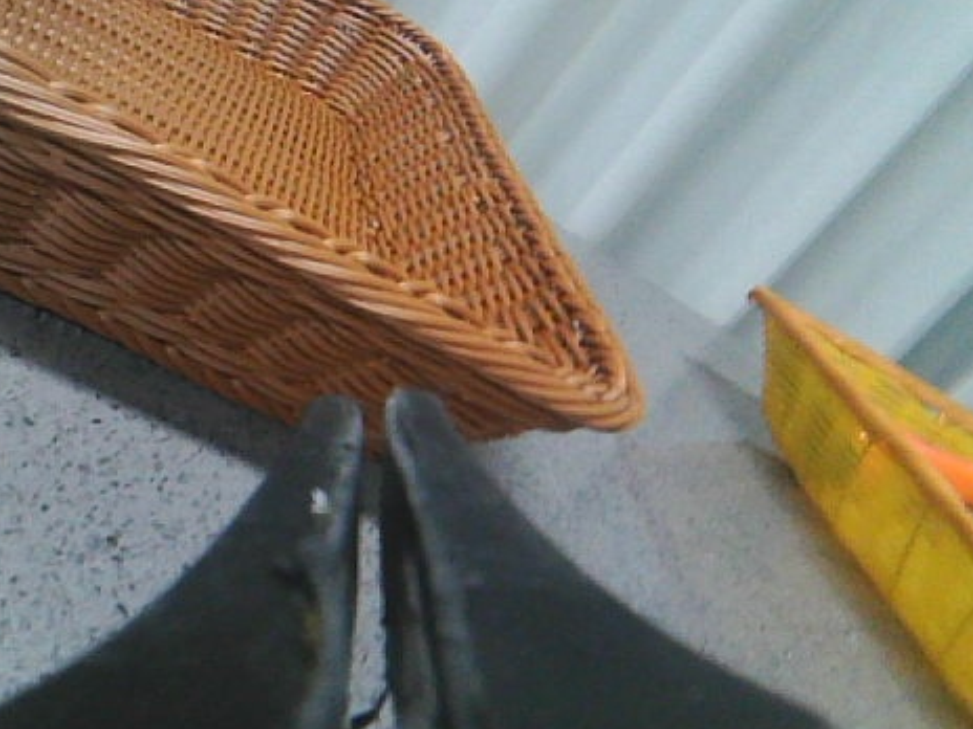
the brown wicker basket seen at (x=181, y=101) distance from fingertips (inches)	12.2
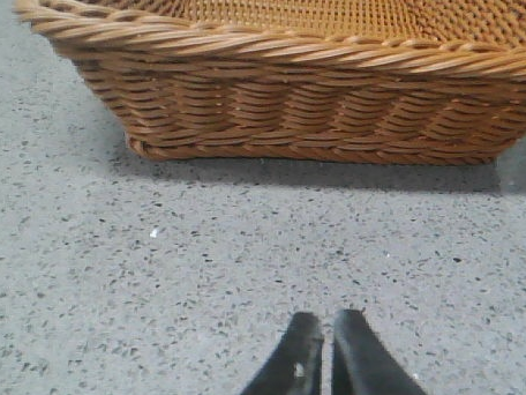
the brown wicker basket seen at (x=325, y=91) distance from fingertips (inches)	5.0
